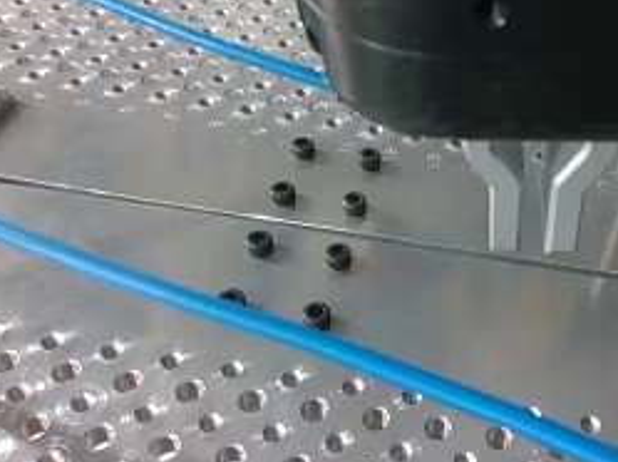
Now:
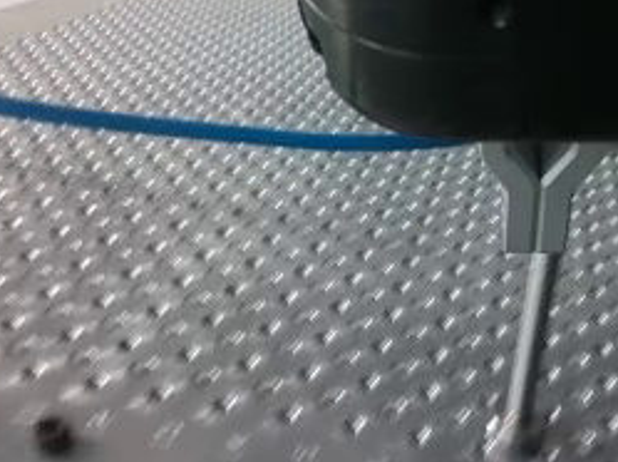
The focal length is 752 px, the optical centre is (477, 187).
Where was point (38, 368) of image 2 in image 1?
[337, 118]
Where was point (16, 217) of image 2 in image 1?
[261, 13]
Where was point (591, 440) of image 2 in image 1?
out of view
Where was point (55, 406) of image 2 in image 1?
[360, 140]
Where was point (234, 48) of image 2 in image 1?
out of view
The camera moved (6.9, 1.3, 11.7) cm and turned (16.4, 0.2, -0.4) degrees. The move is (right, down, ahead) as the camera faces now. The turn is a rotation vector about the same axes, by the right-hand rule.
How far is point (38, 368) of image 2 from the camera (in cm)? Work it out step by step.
In image 1: (337, 118)
Lens distortion: small
Without the rotation = (337, 118) rotated by (-16.4, -0.2, 0.4) degrees = (332, 334)
Parallax in x = 332 - 38 = 294 px
Pixels from centre = 332 - 477 = -145 px
Depth = (focal length × move right - pixels from centre × move ahead) / parallax = (752 × 6.9 - (-145) × 11.7) / 294 = (5188.8 - (-1696.5)) / 294 = 6885.3 / 294 = 23.4 cm
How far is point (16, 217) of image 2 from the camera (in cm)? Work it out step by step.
In image 1: (261, 13)
Lens distortion: small
Without the rotation = (261, 13) rotated by (-16.4, -0.2, 0.4) degrees = (264, 230)
Parallax in x = 264 - 16 = 248 px
Pixels from centre = 264 - 477 = -213 px
Depth = (focal length × move right - pixels from centre × move ahead) / parallax = (752 × 6.9 - (-213) × 11.7) / 248 = (5188.8 - (-2492.1)) / 248 = 7680.9 / 248 = 31.0 cm
